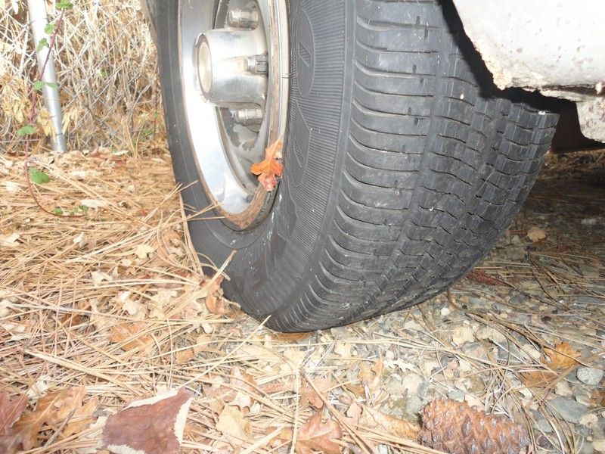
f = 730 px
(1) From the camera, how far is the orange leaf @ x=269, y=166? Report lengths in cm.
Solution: 73.6cm
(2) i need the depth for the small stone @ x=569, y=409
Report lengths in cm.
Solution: 68.9cm
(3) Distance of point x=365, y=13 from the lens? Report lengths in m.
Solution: 0.577m
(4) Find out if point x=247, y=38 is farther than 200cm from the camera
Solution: no
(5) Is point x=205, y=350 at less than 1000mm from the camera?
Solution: yes
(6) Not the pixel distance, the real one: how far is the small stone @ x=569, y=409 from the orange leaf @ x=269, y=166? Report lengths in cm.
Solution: 37.1cm
